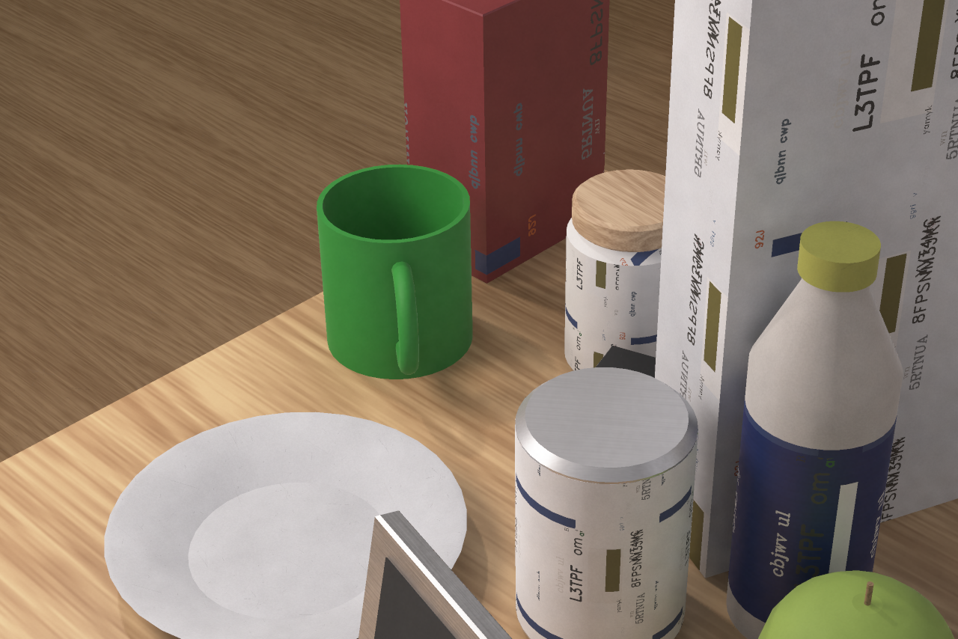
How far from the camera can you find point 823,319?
65.0cm

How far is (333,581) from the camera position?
0.77m

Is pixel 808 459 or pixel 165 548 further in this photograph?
pixel 165 548

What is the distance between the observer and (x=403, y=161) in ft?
8.94

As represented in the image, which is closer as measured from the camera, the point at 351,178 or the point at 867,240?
the point at 867,240

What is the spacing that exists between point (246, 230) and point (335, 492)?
177.6cm

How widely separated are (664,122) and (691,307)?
213.8 centimetres

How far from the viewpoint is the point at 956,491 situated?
0.81m

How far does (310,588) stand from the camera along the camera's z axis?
764 mm

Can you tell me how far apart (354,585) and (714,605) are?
0.16 metres

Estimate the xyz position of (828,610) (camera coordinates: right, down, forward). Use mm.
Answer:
(133, 111, 653)

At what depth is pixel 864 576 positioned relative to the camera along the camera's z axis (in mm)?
670

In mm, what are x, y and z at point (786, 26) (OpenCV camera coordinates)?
(112, -107, 623)

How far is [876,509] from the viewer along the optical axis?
698 mm

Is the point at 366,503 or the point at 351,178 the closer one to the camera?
the point at 366,503

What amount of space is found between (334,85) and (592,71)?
2.02 m

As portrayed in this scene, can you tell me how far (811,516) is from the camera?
68.6cm
